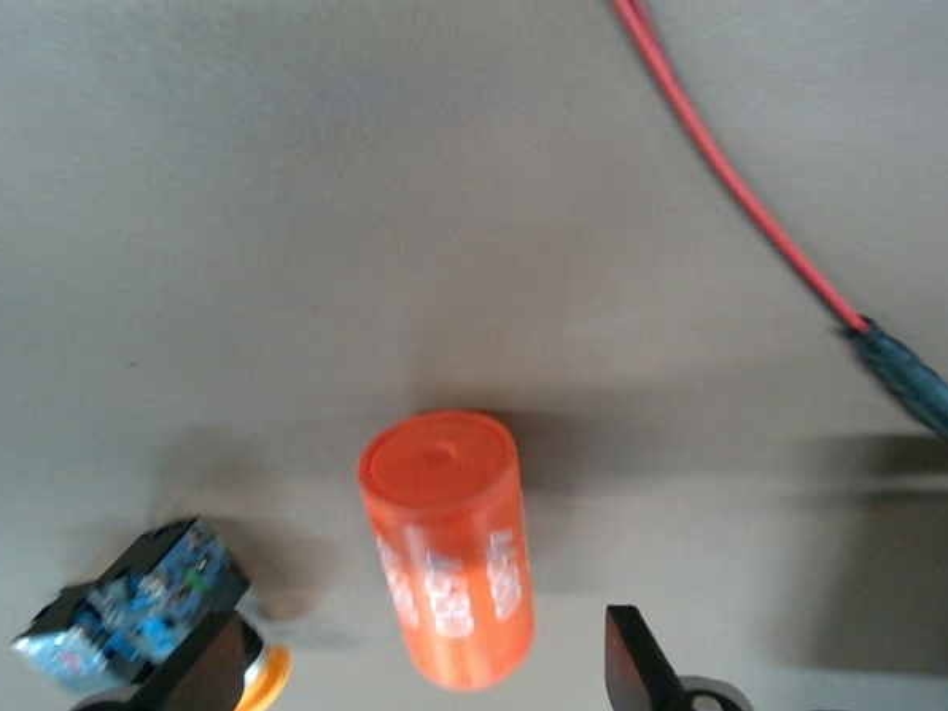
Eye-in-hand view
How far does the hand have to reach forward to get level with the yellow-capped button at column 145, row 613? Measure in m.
I'd say 0.051 m.

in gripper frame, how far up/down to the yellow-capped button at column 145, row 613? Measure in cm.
In gripper coordinates, the vertical correction needed to align with the yellow-capped button at column 145, row 613 is 2.2 cm down.

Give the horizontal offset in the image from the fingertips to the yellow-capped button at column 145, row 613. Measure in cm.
Roughly 10.4 cm left for the yellow-capped button at column 145, row 613.

